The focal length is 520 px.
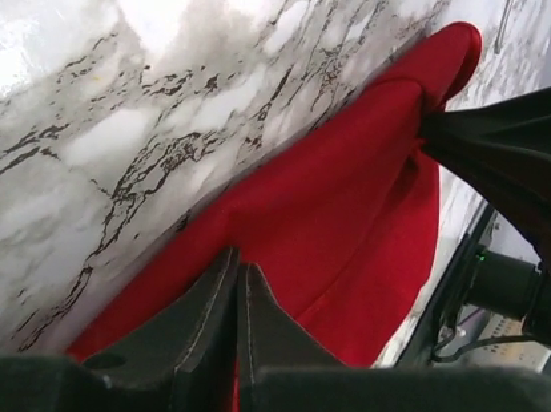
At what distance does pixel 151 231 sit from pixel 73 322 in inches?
1.05

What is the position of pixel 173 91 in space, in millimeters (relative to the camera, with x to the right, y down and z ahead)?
(-23, -26, 116)

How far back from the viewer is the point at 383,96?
20.3cm

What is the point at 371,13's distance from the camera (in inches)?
7.59

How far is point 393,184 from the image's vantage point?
0.850ft

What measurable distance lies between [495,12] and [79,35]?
13.53 inches

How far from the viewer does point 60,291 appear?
4.10 inches

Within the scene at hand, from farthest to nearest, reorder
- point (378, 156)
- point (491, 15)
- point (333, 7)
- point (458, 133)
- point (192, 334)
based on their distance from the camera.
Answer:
point (491, 15) > point (458, 133) > point (378, 156) > point (333, 7) > point (192, 334)

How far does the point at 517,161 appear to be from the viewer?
211 millimetres

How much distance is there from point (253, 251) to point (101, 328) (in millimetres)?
59

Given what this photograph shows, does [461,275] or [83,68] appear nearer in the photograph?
[83,68]

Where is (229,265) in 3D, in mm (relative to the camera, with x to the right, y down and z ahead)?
(-12, 15, 133)

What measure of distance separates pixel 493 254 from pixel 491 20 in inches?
11.05

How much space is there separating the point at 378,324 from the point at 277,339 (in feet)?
0.694

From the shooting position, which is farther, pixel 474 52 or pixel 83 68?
pixel 474 52

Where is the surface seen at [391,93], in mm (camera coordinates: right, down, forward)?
(45, -44, 206)

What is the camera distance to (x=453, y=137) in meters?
0.240

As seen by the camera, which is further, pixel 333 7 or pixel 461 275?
pixel 461 275

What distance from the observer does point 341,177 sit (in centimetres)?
19.1

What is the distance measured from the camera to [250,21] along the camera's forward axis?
0.436 feet

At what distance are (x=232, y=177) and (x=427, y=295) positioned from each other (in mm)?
347

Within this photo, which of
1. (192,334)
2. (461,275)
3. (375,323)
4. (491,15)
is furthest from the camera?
(461,275)

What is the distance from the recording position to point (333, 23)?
17.0 centimetres
